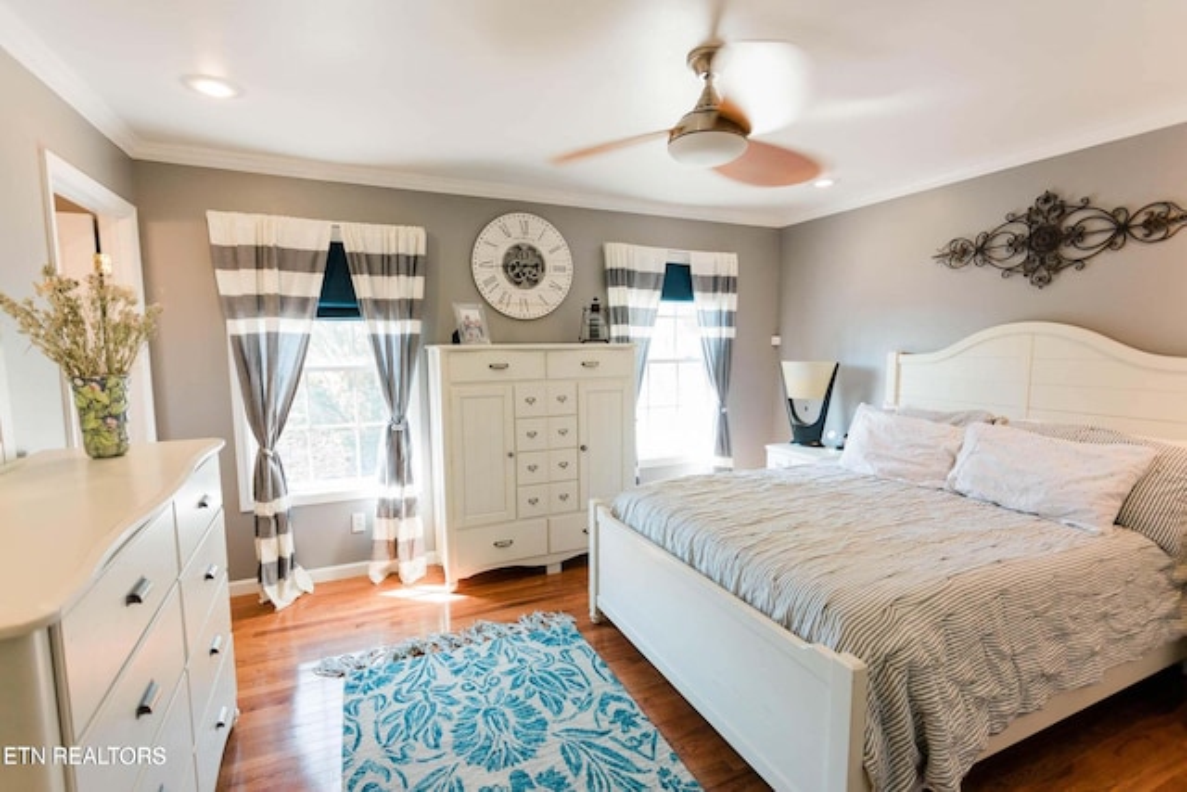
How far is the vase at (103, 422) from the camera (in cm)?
169.1
